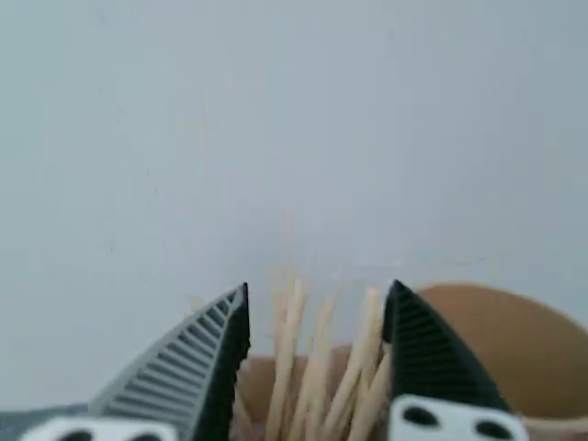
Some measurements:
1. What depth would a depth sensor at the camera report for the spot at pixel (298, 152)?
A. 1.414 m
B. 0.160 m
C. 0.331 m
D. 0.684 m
C
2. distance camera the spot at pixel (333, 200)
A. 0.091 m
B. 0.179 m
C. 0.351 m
C
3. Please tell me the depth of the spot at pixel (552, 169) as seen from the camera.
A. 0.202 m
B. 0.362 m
B
